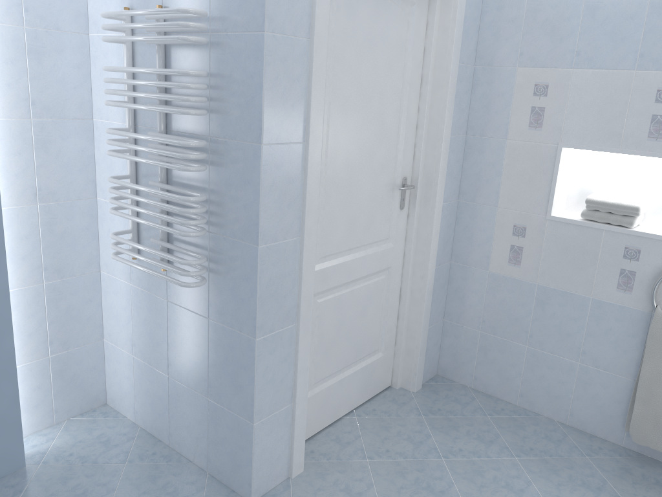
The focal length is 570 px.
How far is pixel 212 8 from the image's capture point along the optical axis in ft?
6.03

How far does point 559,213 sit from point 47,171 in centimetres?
228

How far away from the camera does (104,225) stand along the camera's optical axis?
248 cm

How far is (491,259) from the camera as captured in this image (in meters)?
2.92

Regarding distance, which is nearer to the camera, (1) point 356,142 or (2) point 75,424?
(1) point 356,142

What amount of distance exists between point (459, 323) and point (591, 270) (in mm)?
748

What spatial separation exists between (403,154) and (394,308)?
78 cm

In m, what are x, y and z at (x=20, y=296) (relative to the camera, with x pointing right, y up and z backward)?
(-1.25, -0.19, -2.32)

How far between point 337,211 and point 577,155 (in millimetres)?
1255

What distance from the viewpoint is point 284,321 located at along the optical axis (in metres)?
2.08

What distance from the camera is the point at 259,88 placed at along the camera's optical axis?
1768 millimetres

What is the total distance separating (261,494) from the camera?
2191mm

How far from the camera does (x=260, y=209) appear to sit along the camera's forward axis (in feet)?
6.10

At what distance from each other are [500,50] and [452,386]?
1.74 meters

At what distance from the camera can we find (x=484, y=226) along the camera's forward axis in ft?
9.56

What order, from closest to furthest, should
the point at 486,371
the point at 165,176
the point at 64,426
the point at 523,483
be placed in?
the point at 165,176 < the point at 523,483 < the point at 64,426 < the point at 486,371

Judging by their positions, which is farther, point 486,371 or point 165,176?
point 486,371

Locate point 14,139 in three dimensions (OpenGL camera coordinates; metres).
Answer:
(-1.20, 0.41, -2.17)

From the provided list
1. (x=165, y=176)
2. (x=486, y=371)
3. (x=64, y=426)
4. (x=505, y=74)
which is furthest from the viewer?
(x=486, y=371)

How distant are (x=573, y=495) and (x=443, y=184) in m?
1.45

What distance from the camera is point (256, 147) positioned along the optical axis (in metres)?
1.82

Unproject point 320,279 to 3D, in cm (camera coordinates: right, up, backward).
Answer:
(-4, -13, -238)
